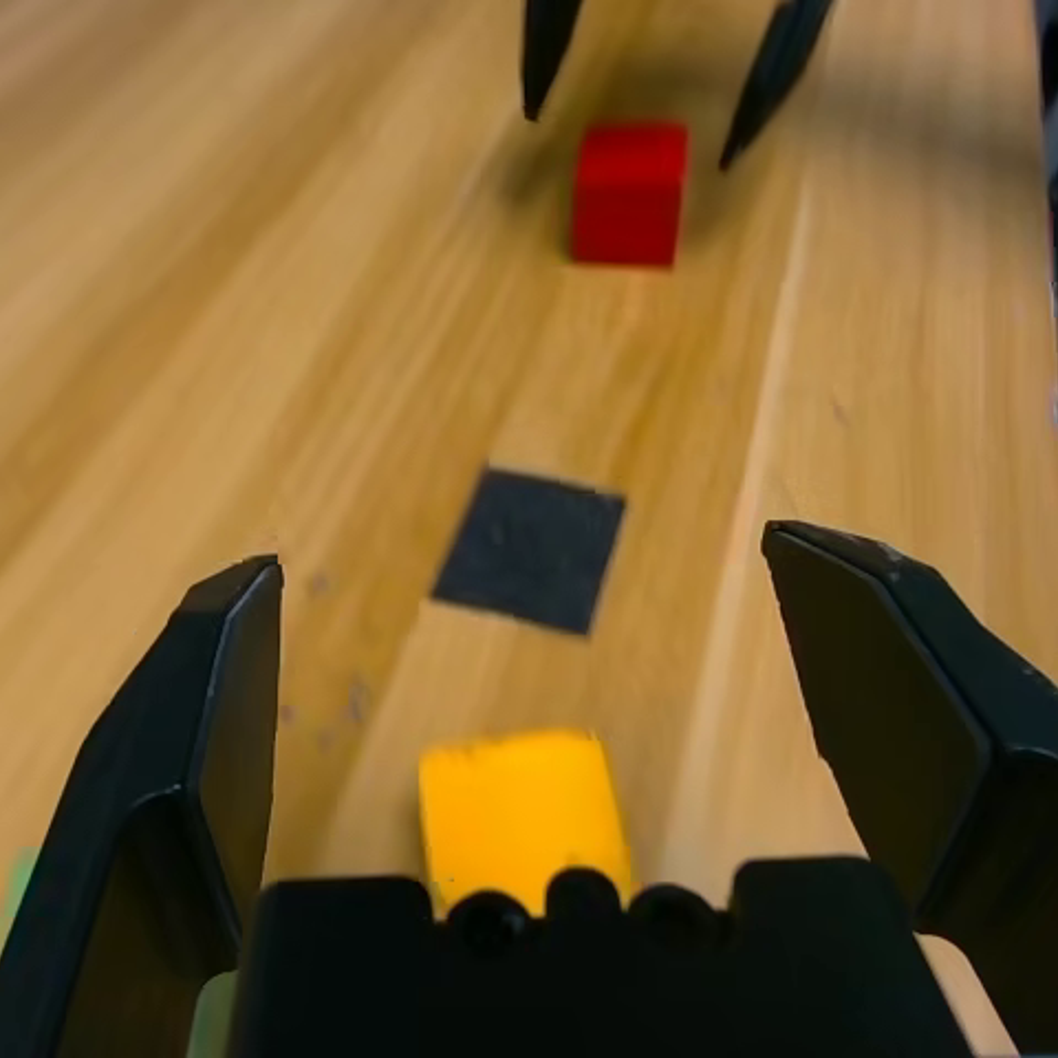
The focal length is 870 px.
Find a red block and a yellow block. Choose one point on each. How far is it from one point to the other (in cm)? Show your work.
Red block: at (631, 190), depth: about 32.5 cm
Yellow block: at (523, 812), depth: about 18.1 cm
Offset across the image: about 19.5 cm
Depth offset = 32.5 - 18.1 = 14.4 cm
Straight-line distance = sqrt(offset across the image^2 + depth offset^2) = sqrt(19.5^2 + 14.4^2) = 24.2 cm
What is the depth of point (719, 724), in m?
0.232
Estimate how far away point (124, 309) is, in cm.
35.7
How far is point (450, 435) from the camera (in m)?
0.304
